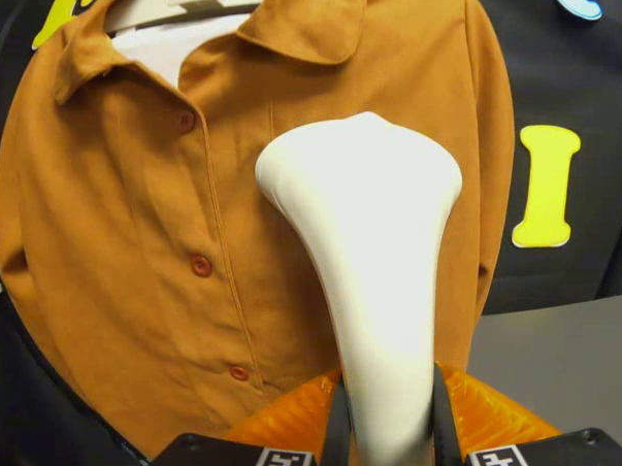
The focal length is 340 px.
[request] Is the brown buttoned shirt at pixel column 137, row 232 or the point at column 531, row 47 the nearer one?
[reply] The brown buttoned shirt at pixel column 137, row 232.
